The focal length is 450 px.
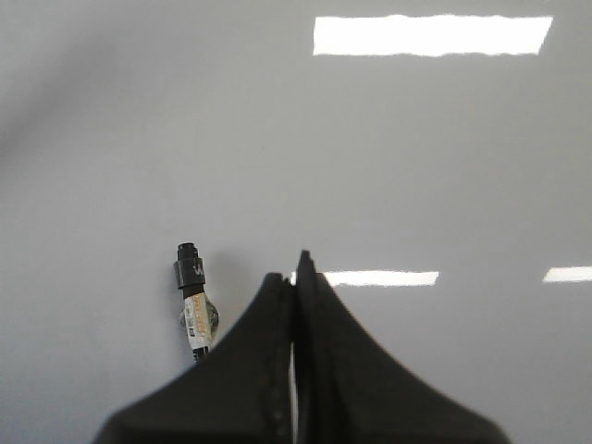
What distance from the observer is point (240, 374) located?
0.07 m

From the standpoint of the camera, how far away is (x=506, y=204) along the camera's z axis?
409 mm

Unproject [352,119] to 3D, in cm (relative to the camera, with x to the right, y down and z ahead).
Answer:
(5.2, -7.5, 41.9)

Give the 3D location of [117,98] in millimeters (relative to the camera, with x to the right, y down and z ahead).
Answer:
(-160, -91, 405)

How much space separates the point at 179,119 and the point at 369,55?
0.619 feet

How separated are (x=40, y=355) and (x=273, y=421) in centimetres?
36.1

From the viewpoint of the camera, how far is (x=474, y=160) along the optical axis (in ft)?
1.37

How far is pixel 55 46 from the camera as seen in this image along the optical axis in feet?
1.35

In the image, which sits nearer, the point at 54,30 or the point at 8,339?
the point at 8,339

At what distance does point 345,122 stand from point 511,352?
24.1 centimetres

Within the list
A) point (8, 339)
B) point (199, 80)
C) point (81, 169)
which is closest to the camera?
point (8, 339)

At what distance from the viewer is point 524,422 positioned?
36.5 cm

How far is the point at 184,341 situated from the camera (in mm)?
364

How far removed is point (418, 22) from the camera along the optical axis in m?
0.45

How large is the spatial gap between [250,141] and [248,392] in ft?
1.16

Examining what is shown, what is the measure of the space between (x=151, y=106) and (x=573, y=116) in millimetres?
395

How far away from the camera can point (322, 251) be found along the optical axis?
38.8cm

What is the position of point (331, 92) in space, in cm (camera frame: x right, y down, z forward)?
(3.3, -10.1, 42.4)

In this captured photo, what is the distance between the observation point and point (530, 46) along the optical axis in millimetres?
451

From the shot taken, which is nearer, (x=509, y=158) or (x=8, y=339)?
(x=8, y=339)

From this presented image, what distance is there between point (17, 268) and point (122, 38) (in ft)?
0.72

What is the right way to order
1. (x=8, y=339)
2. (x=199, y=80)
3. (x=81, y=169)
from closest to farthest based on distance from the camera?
1. (x=8, y=339)
2. (x=81, y=169)
3. (x=199, y=80)
